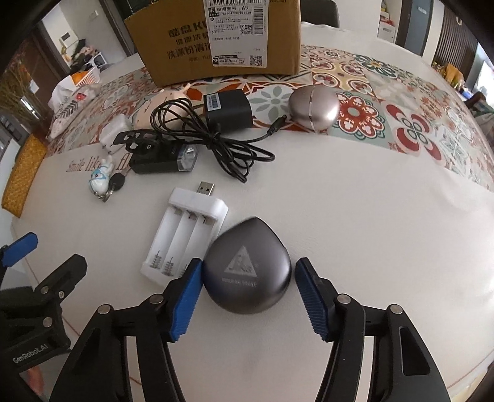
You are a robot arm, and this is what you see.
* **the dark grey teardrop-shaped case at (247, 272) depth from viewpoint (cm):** 10
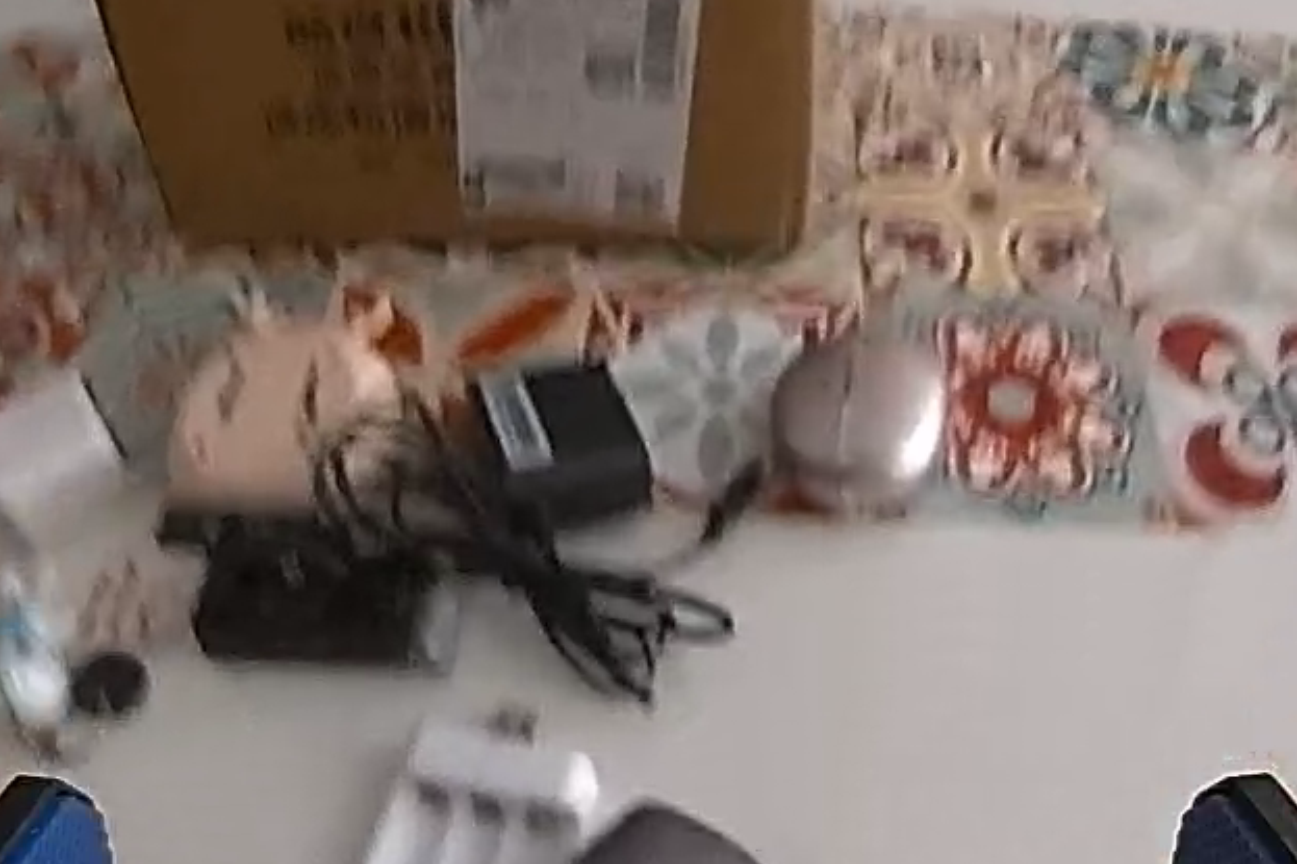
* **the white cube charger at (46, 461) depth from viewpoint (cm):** 36
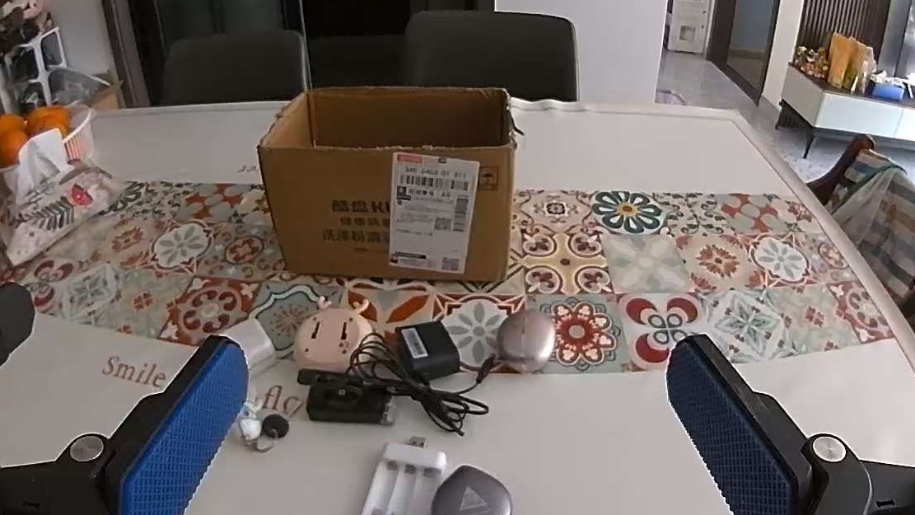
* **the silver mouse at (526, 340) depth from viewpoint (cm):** 41
